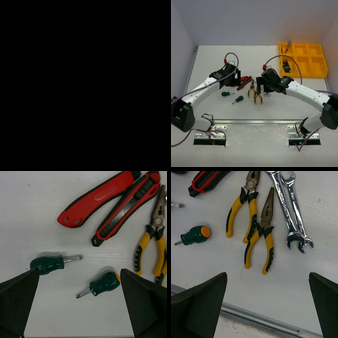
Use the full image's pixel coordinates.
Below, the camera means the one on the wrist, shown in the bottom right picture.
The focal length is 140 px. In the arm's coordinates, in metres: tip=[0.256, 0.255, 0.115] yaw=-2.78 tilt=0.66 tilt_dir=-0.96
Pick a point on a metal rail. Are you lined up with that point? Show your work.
Metal rail: at (260, 320)
Where the gripper would land if lowered vertically: (280, 254)
Offset right in the picture ≈ -0.047 m
Offset up in the picture ≈ -0.161 m
Picture right, in the arm's axes = (cos(yaw), sin(yaw)) = (cos(-2.78), sin(-2.78)) = (-0.935, -0.354)
Picture up, in the arm's axes = (-sin(yaw), cos(yaw)) = (0.354, -0.935)
Move = offset right * picture right + offset up * picture up = -0.047 * (-0.935, -0.354) + (-0.161) * (0.354, -0.935) = (-0.013, 0.167) m
New position = tip + move = (0.256, 0.255) + (-0.013, 0.167) = (0.243, 0.422) m
Length of the move = sqrt((-0.013)^2 + 0.167^2) = 0.168 m
Lined up (within 0.02 m)? 0.168 >= 0.02, so no
